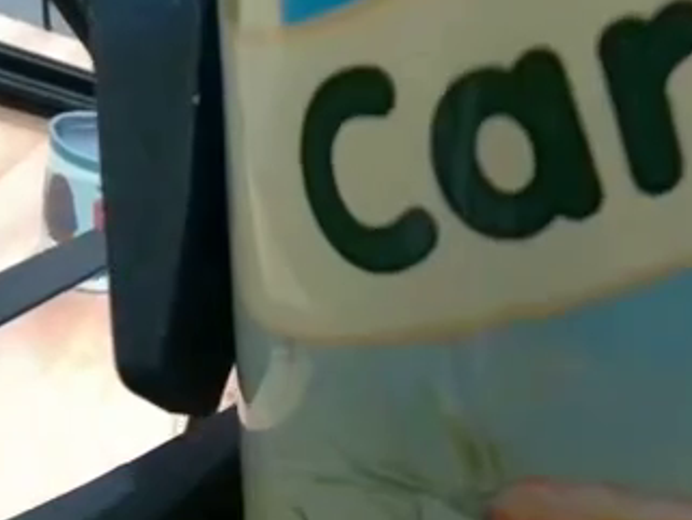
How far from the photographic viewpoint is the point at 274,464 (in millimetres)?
63

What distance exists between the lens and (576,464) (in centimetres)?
5.0

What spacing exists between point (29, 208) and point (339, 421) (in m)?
0.474

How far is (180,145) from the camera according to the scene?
63mm

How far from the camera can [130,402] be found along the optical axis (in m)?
0.371

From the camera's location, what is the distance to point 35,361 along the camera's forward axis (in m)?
0.376

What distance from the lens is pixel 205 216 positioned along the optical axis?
0.209 ft

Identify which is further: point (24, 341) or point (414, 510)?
point (24, 341)

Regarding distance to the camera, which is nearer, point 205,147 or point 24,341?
point 205,147

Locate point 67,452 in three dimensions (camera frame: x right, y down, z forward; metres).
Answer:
(-0.121, 0.086, 0.335)

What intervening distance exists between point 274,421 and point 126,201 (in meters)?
0.023

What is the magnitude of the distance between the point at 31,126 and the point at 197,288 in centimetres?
56.4

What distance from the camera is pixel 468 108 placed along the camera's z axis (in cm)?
4.8

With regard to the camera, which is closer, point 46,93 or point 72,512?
point 72,512

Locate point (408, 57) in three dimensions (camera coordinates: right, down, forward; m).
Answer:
(0.004, -0.014, 0.048)

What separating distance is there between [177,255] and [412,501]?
0.029 m

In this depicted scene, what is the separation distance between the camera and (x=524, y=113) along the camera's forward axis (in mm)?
46

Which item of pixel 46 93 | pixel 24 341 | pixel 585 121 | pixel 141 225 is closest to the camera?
pixel 585 121

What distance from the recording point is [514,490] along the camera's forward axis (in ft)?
0.172

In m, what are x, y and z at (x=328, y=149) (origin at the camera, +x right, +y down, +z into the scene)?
(-0.001, -0.008, 0.052)

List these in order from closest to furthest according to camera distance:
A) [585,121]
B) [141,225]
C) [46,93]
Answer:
[585,121] < [141,225] < [46,93]

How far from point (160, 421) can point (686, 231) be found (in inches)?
13.76

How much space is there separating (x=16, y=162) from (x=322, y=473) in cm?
52.1
